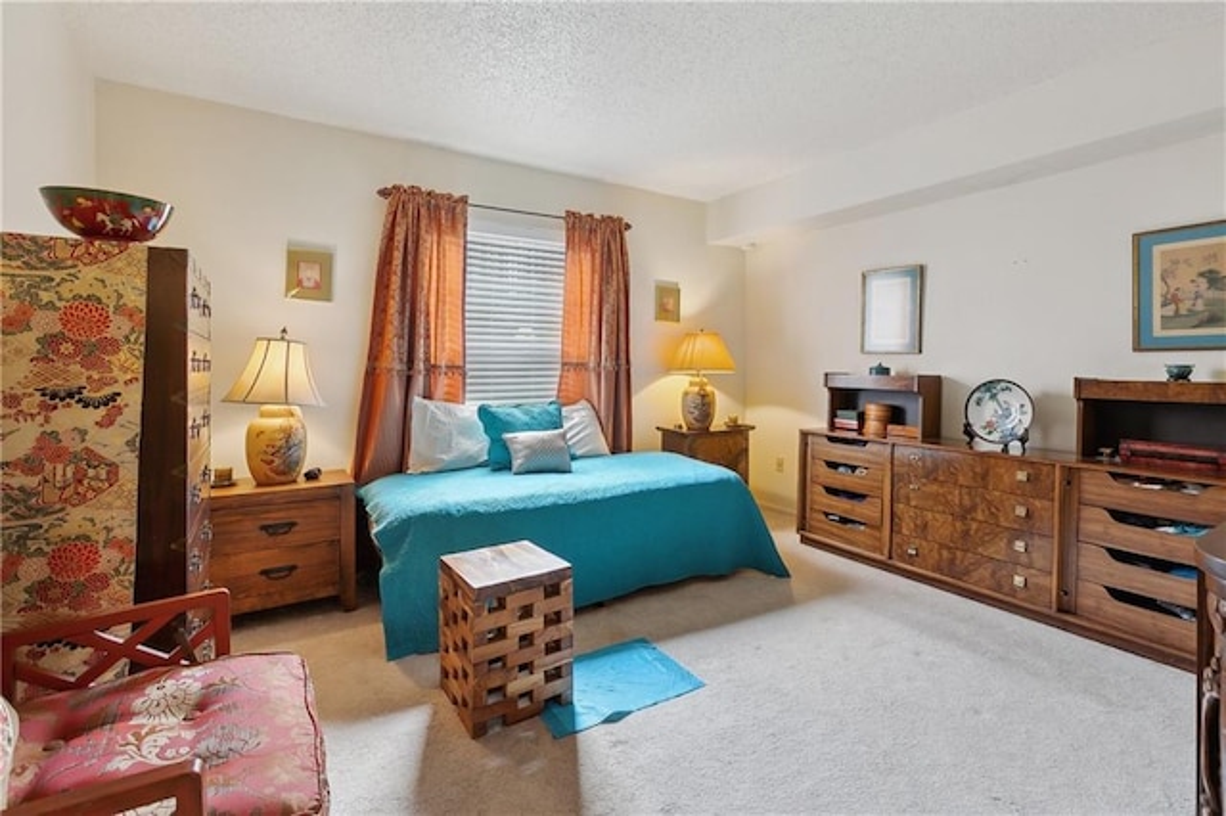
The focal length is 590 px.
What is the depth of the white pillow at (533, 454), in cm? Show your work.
Endpoints: (508, 451), (569, 451)
Actual size ≈ 34.6 cm
Size in the image = 569 − 508 = 61 px
Distance = focal length × actual size / size in the image = 590 × 34.6 / 61 = 334.7 cm
